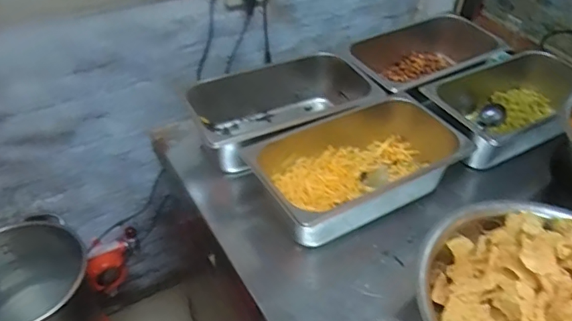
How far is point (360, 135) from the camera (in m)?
0.714
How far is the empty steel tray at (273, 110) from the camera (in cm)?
85.7
